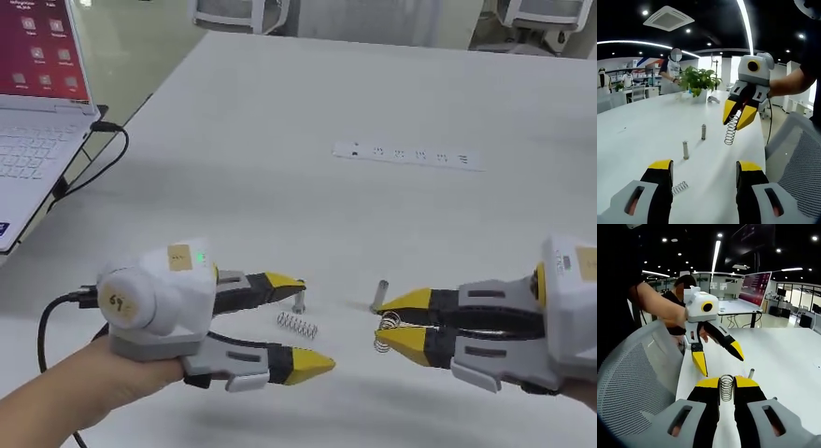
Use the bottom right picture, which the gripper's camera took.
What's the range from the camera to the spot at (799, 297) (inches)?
Roughly 136.1in from the viewpoint.
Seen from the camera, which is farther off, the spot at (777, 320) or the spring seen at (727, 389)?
My answer is the spot at (777, 320).
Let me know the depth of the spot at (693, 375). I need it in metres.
I'd say 0.296m.
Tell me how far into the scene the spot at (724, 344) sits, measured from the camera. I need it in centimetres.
I'd estimate 21.2cm.
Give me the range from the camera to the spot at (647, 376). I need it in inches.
The depth is 7.7in.
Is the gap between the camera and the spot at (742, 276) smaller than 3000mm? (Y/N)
N
